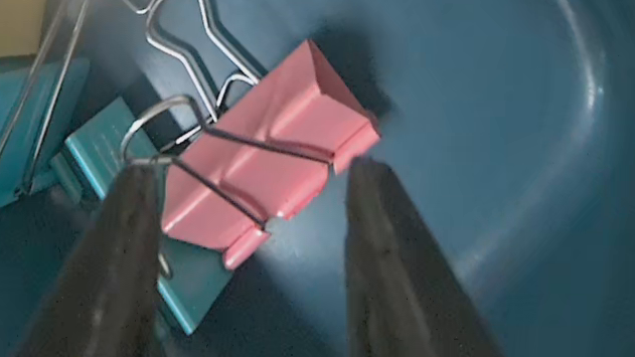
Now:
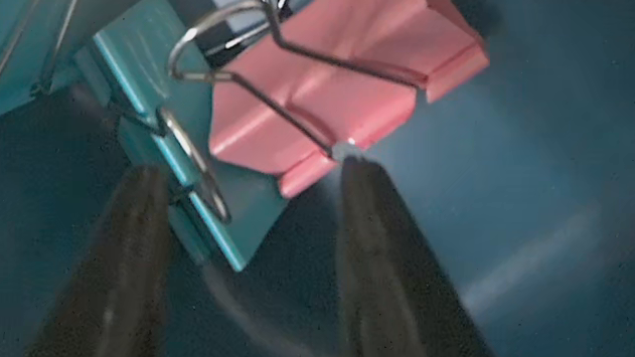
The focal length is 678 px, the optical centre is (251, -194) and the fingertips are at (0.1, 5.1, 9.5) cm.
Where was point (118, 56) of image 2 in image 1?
[86, 156]
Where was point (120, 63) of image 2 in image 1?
[88, 163]
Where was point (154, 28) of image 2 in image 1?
[115, 130]
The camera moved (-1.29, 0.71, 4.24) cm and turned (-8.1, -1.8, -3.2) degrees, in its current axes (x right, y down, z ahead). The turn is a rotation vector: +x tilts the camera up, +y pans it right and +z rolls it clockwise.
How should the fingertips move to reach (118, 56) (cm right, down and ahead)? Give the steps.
Same point in image 1: (86, 156)
Lens distortion: small, but non-square pixels can throw off triangulation
Depth ~ 14.0 cm
Right of the camera ~ -2.8 cm
Down from the camera ~ 4.8 cm
From the fingertips = (right, down, depth) - fingertips = (-2.8, 4.8, 14.0) - (0.1, 5.1, 9.5) = (-2.9, -0.3, 4.5) cm
Between the fingers? no
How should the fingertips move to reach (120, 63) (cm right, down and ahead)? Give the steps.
Same point in image 1: (88, 163)
Lens distortion: small, but non-square pixels can throw off triangulation
Depth ~ 14.0 cm
Right of the camera ~ -2.7 cm
Down from the camera ~ 4.9 cm
From the fingertips = (right, down, depth) - fingertips = (-2.7, 4.9, 14.0) - (0.1, 5.1, 9.5) = (-2.8, -0.2, 4.5) cm
Between the fingers? no
